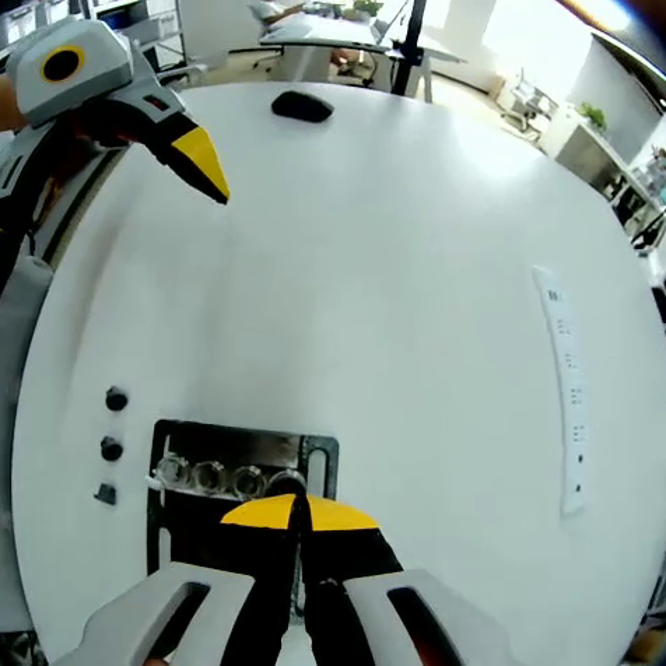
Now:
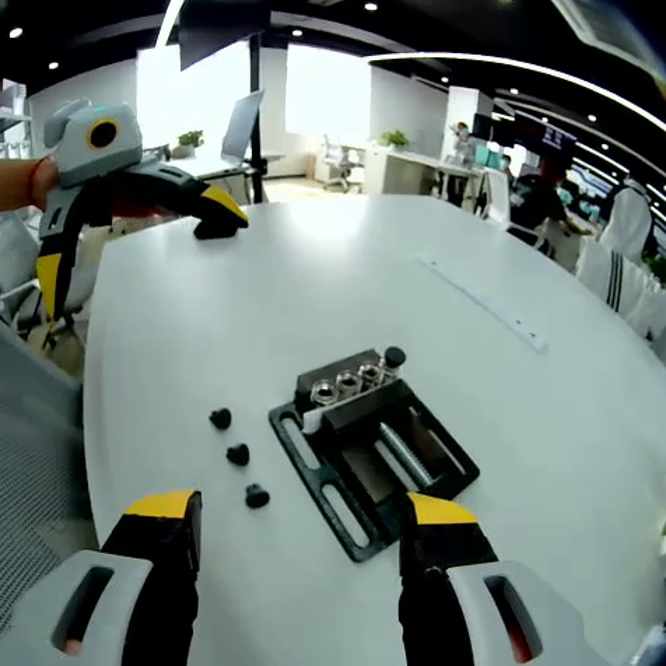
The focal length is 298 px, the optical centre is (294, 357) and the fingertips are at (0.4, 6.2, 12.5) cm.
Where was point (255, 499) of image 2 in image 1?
[106, 494]
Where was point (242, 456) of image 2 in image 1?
[113, 453]
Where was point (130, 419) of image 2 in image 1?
[57, 349]
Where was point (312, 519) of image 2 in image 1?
[141, 543]
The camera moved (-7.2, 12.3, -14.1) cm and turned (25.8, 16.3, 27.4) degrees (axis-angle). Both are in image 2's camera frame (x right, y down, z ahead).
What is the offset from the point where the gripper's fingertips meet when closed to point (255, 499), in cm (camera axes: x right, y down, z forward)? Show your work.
Match in image 1: (106, 494)
Lens distortion: too large to triangulate
Depth: about 19.8 cm
Right of the camera: about -2.9 cm
Down from the camera: about 10.3 cm
Offset = (right, down, depth) - fingertips = (-2.9, 10.3, 19.8) - (0.4, 6.2, 12.5) = (-3.3, 4.1, 7.3) cm
Would closing now pinch that exact spot? no
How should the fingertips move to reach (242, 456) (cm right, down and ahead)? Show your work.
Match in image 1: (113, 453)
Lens distortion: too large to triangulate
Depth: about 22.4 cm
Right of the camera: about -4.1 cm
Down from the camera: about 7.8 cm
Offset = (right, down, depth) - fingertips = (-4.1, 7.8, 22.4) - (0.4, 6.2, 12.5) = (-4.5, 1.6, 9.9) cm
Would closing now pinch that exact spot? no
